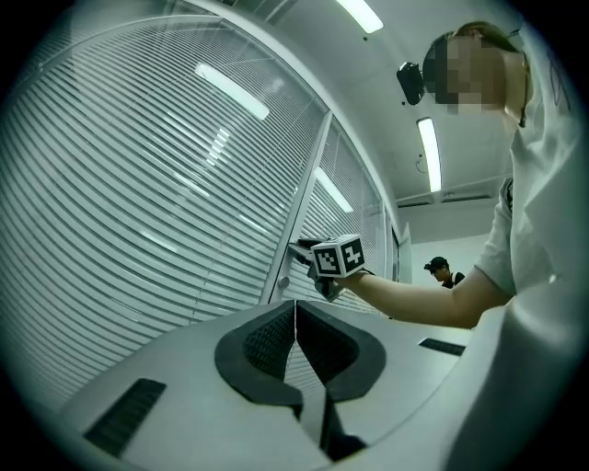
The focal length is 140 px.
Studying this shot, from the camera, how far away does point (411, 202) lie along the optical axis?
3.119 metres

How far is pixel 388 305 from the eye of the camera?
218 millimetres

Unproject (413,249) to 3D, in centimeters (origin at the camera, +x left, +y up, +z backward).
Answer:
(-269.5, -33.2, -253.8)

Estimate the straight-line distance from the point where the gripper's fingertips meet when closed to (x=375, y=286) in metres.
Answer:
0.209

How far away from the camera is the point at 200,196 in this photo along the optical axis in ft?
0.908

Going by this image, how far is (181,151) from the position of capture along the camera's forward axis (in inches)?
9.67

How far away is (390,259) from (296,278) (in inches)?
64.63

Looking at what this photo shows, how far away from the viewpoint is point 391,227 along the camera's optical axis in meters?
1.836

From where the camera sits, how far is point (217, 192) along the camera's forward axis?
0.306 metres

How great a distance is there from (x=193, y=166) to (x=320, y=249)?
0.344 m

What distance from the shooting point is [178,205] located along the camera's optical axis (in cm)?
24.2

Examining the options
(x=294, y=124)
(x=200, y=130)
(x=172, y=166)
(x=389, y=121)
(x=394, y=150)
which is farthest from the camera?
(x=394, y=150)

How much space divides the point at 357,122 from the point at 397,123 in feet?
3.209

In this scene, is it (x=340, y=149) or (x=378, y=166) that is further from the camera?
(x=378, y=166)

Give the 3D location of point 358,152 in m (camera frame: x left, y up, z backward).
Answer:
(-0.625, 0.798, -1.149)

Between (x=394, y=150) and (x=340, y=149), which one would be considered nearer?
(x=340, y=149)

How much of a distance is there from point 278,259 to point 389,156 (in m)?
3.368

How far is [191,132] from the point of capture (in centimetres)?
25.9

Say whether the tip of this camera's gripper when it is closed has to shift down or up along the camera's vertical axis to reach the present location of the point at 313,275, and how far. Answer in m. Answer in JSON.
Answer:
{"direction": "down", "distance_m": 0.037}

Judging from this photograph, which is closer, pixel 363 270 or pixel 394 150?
pixel 363 270

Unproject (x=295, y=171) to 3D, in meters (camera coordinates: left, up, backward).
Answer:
(-0.009, 0.248, -0.513)

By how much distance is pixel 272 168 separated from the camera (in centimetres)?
43.4

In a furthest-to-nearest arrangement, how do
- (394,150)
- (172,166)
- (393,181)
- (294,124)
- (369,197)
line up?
1. (393,181)
2. (394,150)
3. (369,197)
4. (294,124)
5. (172,166)

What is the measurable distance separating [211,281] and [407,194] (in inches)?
171.36

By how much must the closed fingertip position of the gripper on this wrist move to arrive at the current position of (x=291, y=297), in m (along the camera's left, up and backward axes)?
(0.015, -0.138, -0.292)

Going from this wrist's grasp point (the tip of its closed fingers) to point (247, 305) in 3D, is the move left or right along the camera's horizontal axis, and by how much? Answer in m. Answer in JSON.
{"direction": "left", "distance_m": 0.126}

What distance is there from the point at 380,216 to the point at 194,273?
169.7cm
